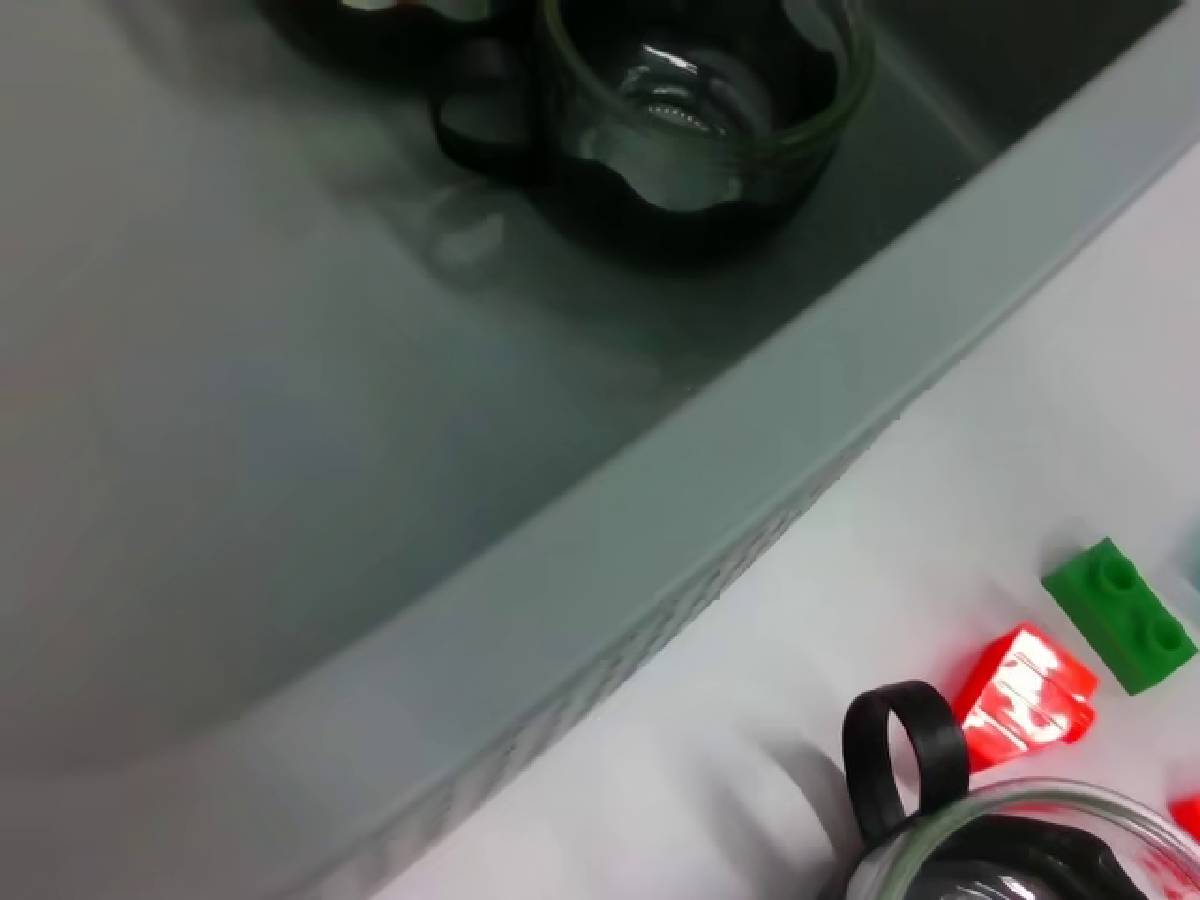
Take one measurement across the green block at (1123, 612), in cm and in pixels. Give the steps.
True size ≈ 1.7 cm
Edges: (1089, 640), (1149, 593)
Size in pixels = √((1149 − 1089)² + (640 − 593)²) = 76 px
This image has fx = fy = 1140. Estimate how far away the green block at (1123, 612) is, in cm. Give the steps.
Distance = focal length × true size / size in pixels = 1140 × 1.7 / 76 = 25.5 cm
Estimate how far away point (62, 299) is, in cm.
25.0
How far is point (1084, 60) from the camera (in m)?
0.273
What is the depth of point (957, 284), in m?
0.094
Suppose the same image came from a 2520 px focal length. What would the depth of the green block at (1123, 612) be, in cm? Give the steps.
Distance = focal length × true size / size in pixels = 2520 × 1.7 / 76 = 56.4 cm
